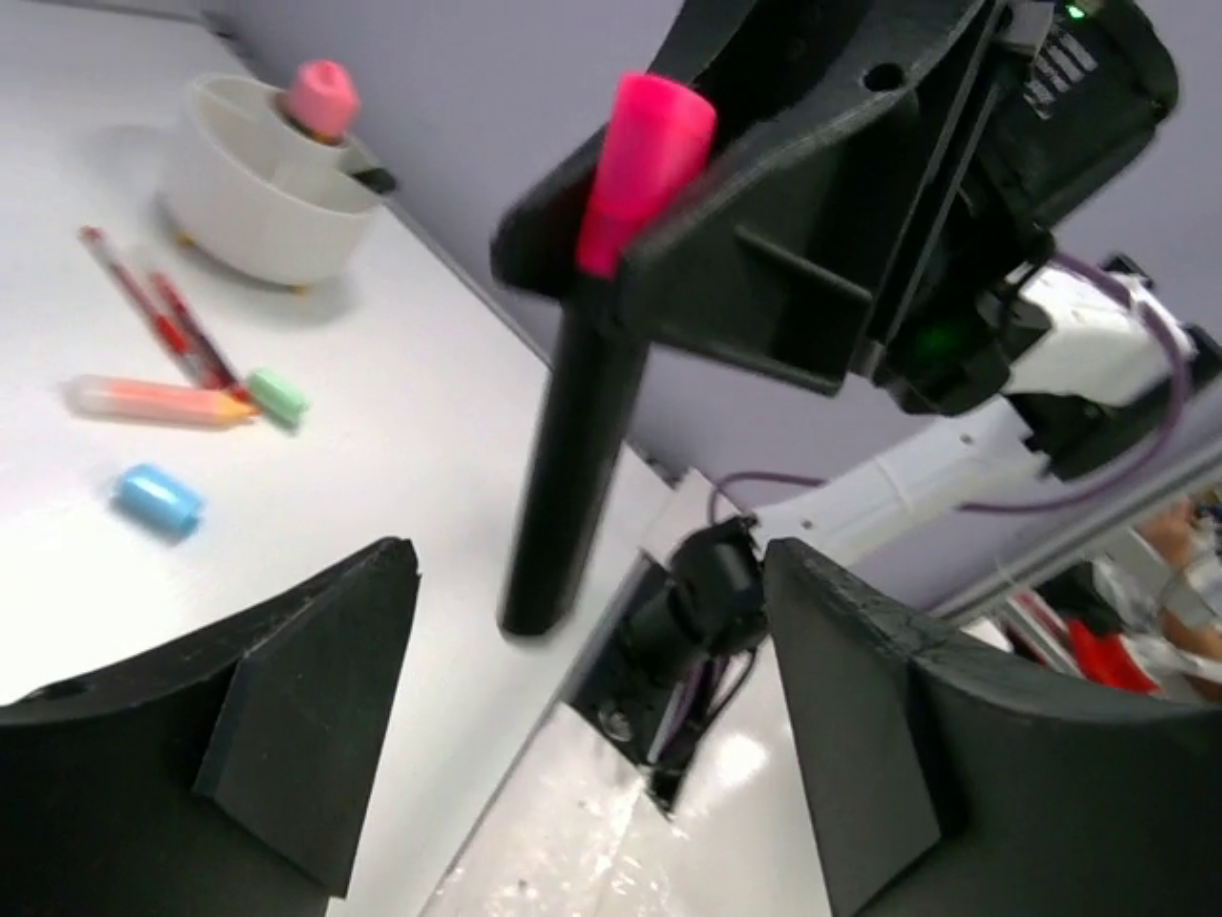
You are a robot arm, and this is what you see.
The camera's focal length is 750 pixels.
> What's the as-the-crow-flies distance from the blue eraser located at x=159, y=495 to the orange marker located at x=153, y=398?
2.9 inches.
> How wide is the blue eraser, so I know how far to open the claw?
1.2 inches.
